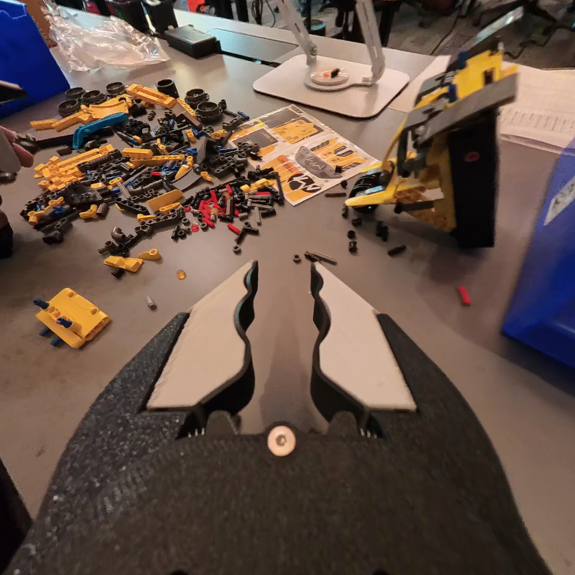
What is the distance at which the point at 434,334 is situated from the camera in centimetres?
18.4

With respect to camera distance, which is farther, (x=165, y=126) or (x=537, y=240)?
(x=165, y=126)

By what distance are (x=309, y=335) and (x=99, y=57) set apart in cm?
62.3

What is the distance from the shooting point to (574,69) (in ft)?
1.238

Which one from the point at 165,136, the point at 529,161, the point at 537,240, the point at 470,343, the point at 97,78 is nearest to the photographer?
the point at 470,343

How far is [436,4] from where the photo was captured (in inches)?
103.14

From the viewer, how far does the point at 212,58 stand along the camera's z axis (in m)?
0.493

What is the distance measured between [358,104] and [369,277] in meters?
0.302

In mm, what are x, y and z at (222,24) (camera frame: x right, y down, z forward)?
(-163, -658, 603)

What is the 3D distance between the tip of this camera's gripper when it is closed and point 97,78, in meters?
0.627

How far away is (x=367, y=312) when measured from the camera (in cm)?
9.5

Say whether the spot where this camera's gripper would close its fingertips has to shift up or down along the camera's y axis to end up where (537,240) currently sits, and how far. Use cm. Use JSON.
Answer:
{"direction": "up", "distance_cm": 2.6}

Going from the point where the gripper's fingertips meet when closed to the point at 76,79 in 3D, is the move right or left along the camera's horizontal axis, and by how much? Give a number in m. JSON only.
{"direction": "left", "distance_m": 0.413}

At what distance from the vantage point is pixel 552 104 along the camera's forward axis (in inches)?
13.08

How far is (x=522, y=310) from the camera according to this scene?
0.160 m

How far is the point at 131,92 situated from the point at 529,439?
24.32 inches

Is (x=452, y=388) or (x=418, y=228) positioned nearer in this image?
(x=452, y=388)

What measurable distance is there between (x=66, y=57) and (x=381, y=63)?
0.597m

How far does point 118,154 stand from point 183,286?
9.23 inches

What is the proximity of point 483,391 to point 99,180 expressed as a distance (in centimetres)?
43.9

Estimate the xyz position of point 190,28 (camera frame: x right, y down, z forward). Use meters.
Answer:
(-0.213, -0.572, 0.531)

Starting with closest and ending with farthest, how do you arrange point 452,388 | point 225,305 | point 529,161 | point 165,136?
point 452,388 → point 225,305 → point 529,161 → point 165,136

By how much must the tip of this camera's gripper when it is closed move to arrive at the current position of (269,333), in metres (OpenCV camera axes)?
(-0.014, 0.051, 0.040)

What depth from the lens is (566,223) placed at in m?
0.169

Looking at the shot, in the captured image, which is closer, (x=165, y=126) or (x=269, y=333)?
(x=269, y=333)

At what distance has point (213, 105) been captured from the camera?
14.40 inches

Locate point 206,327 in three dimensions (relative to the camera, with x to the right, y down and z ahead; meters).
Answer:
(-0.029, 0.015, 0.087)
